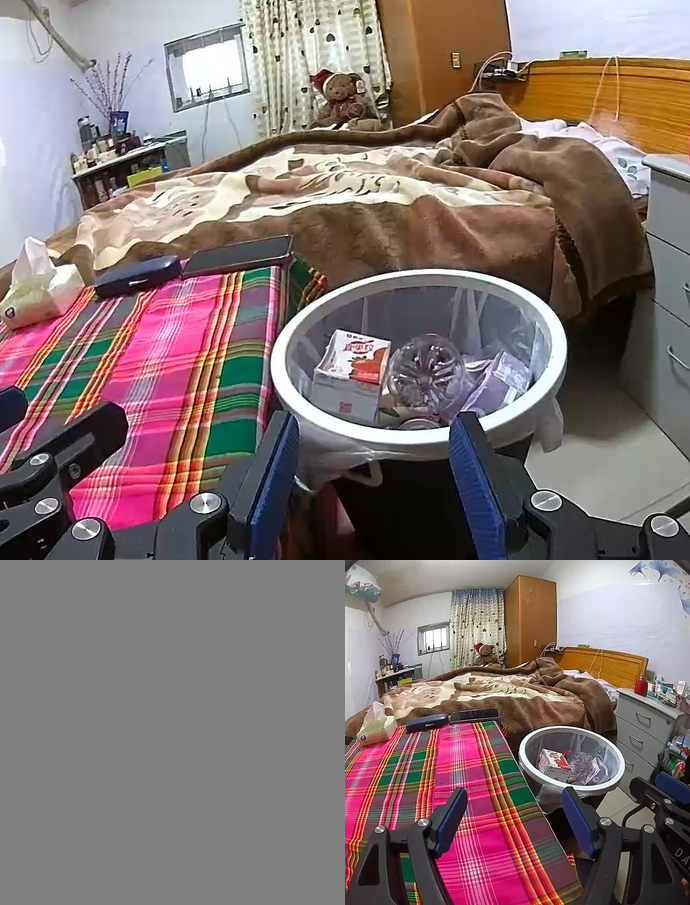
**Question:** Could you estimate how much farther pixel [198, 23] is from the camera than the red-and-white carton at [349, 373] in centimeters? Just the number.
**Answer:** 199.7

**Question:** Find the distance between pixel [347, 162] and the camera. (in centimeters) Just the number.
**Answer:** 133.2

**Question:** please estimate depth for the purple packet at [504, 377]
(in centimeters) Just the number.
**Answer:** 29.0

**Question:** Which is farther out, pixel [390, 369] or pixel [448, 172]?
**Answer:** pixel [448, 172]

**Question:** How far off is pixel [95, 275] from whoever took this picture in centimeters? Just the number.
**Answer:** 73.7

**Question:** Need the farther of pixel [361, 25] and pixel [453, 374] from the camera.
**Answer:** pixel [361, 25]

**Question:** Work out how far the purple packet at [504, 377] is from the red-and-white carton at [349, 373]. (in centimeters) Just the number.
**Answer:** 11.7

